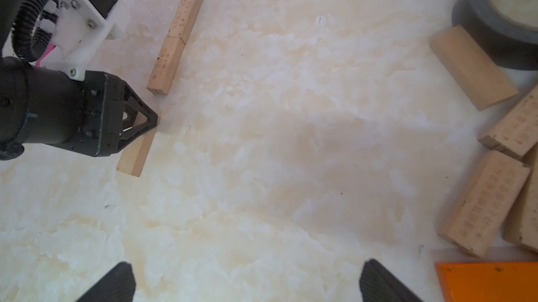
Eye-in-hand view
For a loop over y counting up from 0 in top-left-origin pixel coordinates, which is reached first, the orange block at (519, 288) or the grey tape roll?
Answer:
the grey tape roll
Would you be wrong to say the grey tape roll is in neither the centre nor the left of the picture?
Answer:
no
